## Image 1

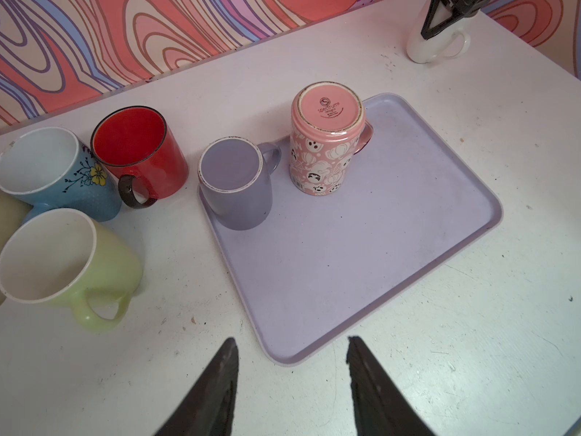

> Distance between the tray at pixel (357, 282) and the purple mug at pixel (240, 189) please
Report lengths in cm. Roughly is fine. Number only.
18
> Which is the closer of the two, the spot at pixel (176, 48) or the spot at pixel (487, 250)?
spot at pixel (487, 250)
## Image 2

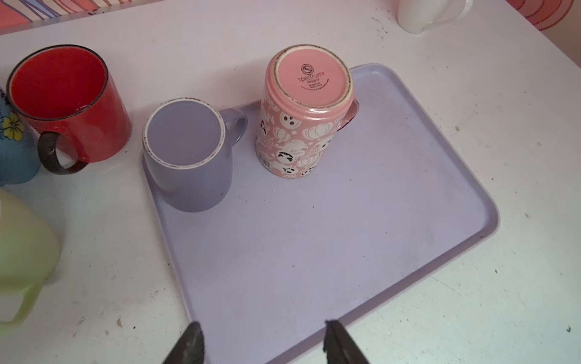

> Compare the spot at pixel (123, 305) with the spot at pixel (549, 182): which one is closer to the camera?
spot at pixel (123, 305)
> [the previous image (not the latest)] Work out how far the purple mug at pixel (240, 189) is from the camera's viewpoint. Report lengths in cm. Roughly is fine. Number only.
27
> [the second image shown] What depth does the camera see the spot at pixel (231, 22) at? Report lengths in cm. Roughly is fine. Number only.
44
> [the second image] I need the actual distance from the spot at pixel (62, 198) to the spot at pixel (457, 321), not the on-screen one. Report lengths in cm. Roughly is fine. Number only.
45
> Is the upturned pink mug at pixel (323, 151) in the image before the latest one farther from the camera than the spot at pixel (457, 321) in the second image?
no
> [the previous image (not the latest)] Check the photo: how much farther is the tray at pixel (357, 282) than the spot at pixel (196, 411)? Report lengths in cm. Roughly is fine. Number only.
25
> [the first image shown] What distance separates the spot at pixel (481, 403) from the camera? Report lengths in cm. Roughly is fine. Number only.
27
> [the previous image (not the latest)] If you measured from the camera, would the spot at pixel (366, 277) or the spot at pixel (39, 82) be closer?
spot at pixel (366, 277)
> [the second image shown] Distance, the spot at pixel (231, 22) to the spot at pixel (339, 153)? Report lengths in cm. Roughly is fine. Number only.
27
